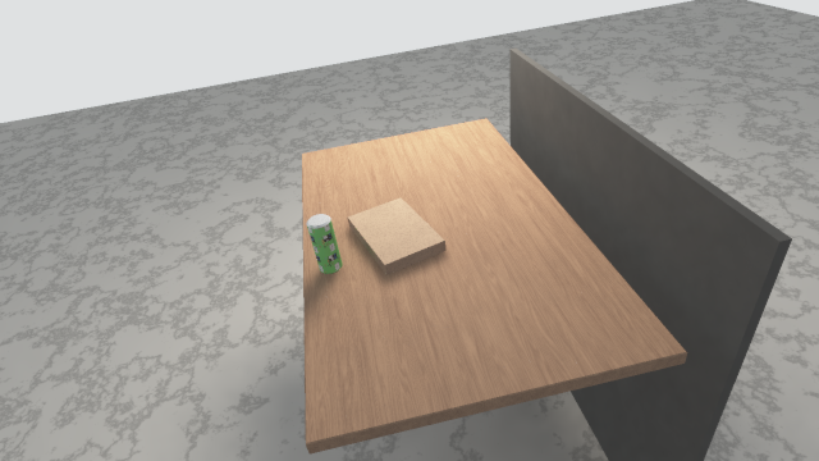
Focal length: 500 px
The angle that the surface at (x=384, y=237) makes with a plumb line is 90 deg.
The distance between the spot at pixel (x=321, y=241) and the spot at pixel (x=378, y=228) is 17.5 cm.
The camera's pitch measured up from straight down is 55 deg.
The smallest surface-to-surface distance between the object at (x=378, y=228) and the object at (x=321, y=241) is 6.9 cm.
